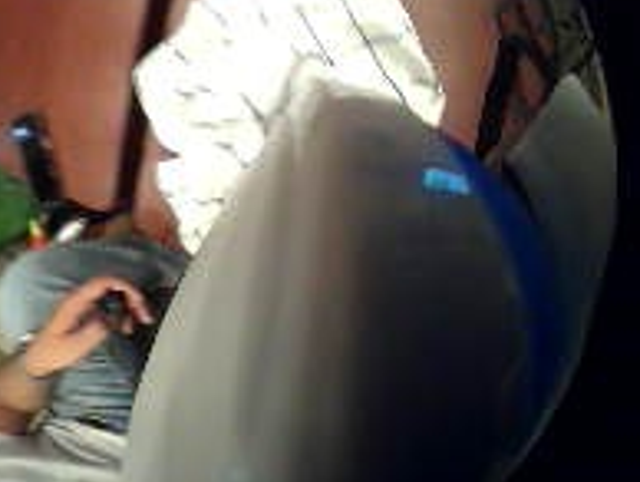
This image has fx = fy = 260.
Q: Of the point at (34,156) and the point at (107,24), which lies nearer to the camera?
A: The point at (107,24).
Q: How far is the point at (176,160) from me, looking through this camera in centimetres?
A: 22.5 centimetres.
Q: How far off is the point at (127,74) from whoever took this picture in centimetres?
A: 19.0 centimetres.
Q: does the point at (239,123) exceed 12 centimetres in distance from the camera
A: Yes.
Q: How far off is the point at (67,186) from whoever took this picture in centimetres?
A: 23.6 centimetres.
